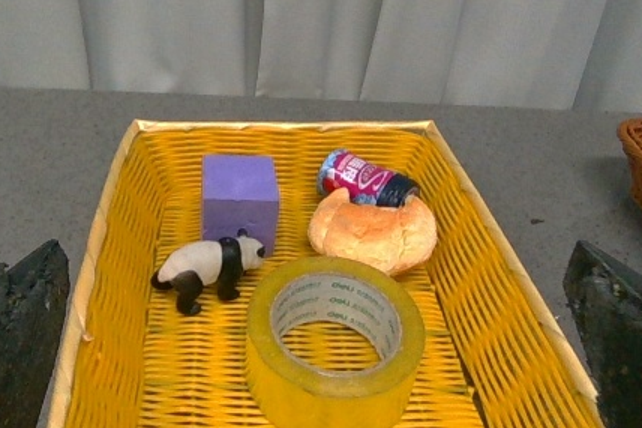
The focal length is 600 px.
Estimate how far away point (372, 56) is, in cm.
68.7
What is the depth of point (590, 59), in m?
0.723
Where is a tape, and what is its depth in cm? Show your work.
Position in the image: (332, 398)
Edge pixels: (248, 328), (414, 376)
Size in pixels = √((414 - 248)² + (376 - 328)²) = 173 px
Physical size ≈ 10.1 cm
Depth = focal length · physical size / size in pixels = 600 · 10.1 / 173 = 35.0 cm
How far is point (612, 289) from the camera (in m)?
0.087
